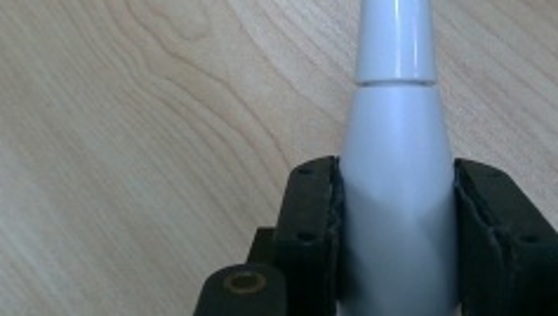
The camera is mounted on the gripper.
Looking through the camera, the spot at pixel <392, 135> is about eighty-seven millimetres away.
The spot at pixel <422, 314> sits eighty-six millimetres from the camera.
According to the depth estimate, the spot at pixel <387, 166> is eighty-seven millimetres from the camera.
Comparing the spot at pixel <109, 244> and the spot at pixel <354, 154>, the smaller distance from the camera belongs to the spot at pixel <354, 154>.
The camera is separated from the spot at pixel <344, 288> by ninety-one millimetres.
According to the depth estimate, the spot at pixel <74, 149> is one hundred forty-eight millimetres from the camera.
